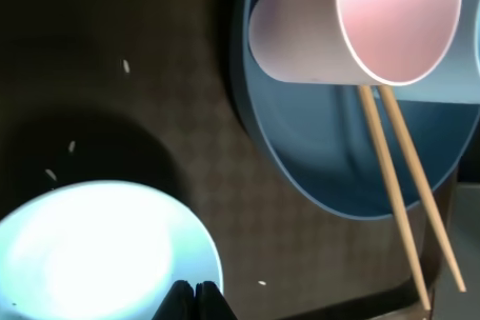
Input: Looking at this frame, how far are the fingertips from the chopstick at 376,131? A rough figure will do.
Output: 17 centimetres
